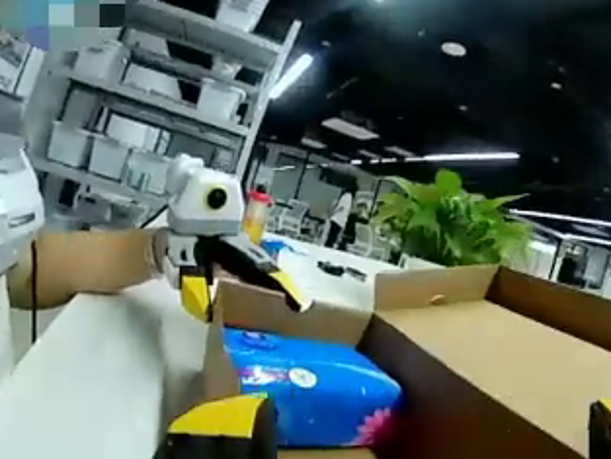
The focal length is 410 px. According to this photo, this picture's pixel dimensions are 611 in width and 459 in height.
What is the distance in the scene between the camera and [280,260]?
101.5 centimetres

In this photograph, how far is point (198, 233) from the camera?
0.39 meters

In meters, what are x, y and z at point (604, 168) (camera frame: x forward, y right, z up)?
(4.036, 3.612, 0.756)

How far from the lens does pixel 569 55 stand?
247.0 cm

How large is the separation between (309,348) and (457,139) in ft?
17.64

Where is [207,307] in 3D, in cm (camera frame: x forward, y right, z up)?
(34.3, -8.6, -6.6)

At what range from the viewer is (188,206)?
381 mm

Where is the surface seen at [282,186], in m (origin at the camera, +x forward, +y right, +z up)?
(6.265, -0.366, 0.645)

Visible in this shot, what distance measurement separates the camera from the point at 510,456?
0.592 feet

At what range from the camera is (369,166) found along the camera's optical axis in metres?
6.03

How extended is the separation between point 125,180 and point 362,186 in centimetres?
417.4

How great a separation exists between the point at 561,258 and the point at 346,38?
12.538 ft

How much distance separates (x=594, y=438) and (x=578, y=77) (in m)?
3.58

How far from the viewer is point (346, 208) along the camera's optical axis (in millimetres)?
6061

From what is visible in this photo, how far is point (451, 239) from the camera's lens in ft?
2.65

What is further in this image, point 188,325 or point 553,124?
point 553,124

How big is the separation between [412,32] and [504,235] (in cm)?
301.5

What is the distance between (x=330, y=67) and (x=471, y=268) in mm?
4554

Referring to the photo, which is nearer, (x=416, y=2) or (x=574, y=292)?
(x=574, y=292)

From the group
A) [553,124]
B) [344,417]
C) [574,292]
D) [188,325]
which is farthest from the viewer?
[553,124]

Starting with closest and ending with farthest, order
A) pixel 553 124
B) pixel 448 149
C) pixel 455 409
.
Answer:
pixel 455 409 < pixel 553 124 < pixel 448 149

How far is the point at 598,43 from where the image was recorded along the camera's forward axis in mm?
2152
